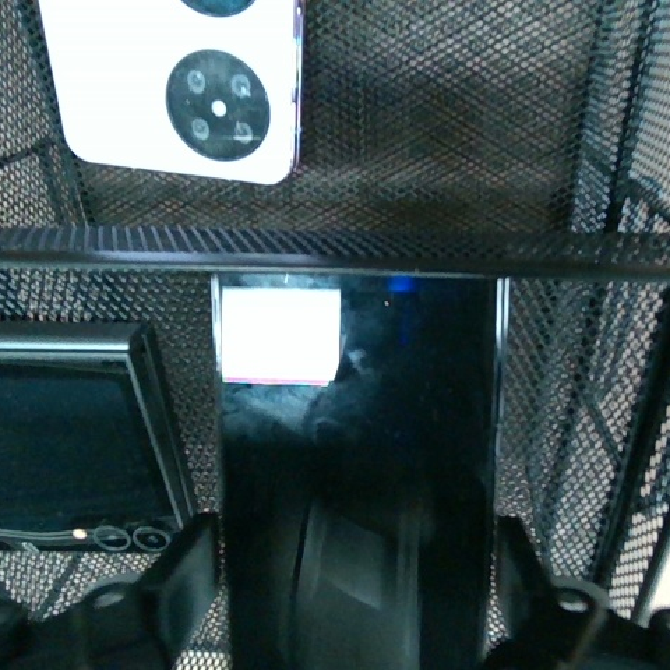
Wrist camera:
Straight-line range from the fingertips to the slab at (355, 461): 3.3 cm.
